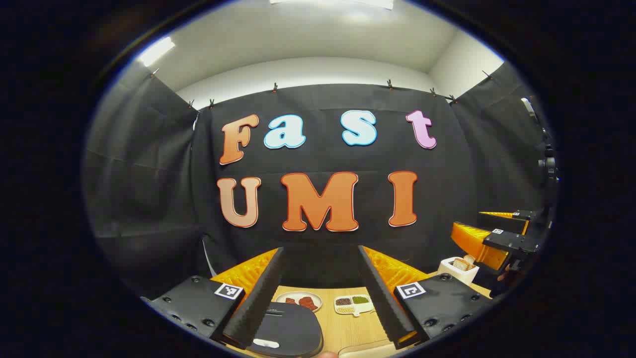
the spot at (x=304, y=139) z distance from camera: 786 mm
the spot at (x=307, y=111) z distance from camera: 823 mm
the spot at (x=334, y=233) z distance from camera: 695 mm
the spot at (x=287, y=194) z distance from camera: 741 mm
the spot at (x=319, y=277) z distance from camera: 684 mm
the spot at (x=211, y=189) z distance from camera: 867 mm
